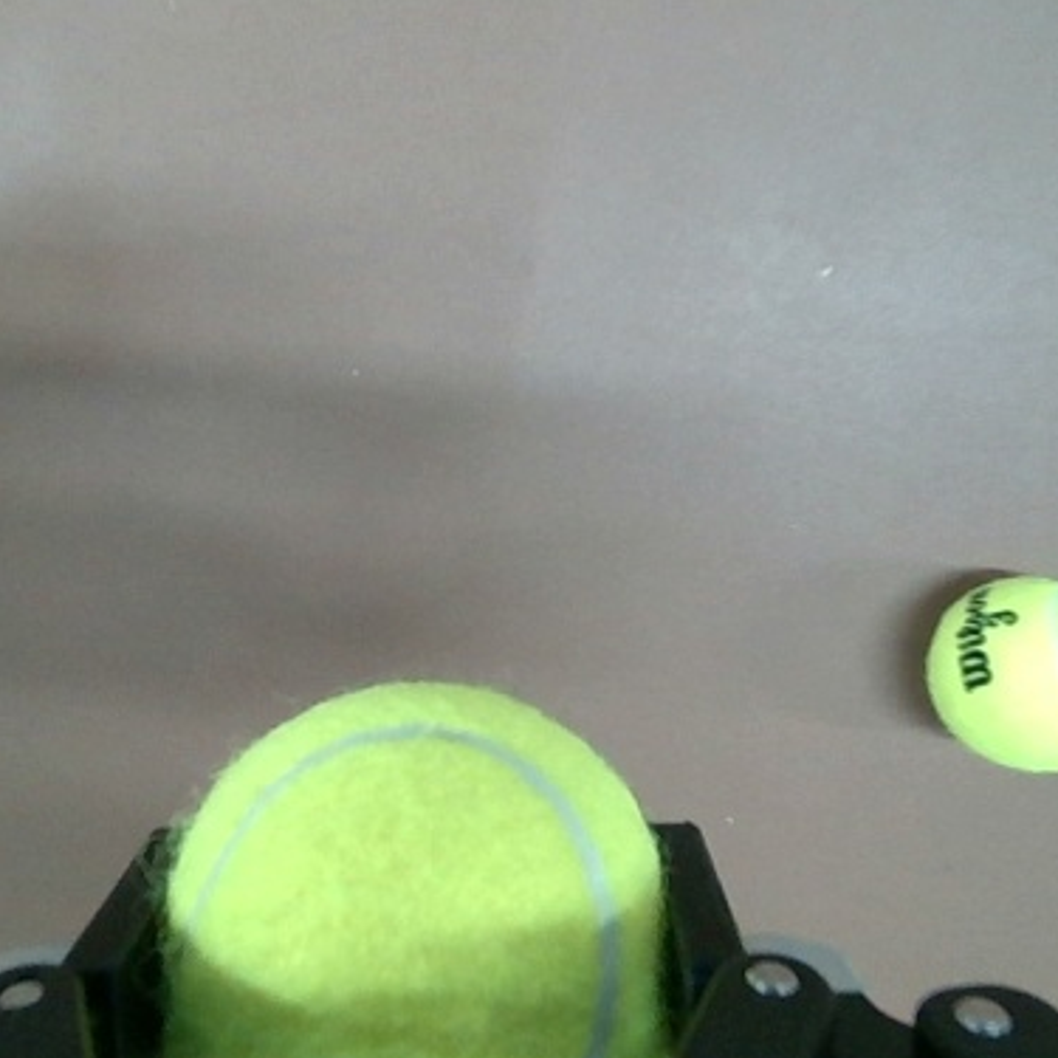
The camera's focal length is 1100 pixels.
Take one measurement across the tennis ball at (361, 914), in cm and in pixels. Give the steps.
Real size: about 5.7 cm
Edges: (165, 914), (661, 914)
Size in pixels = 661 - 165 = 496 px
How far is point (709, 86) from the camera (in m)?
0.400
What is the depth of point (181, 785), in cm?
45.6
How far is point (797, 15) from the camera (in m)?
0.393
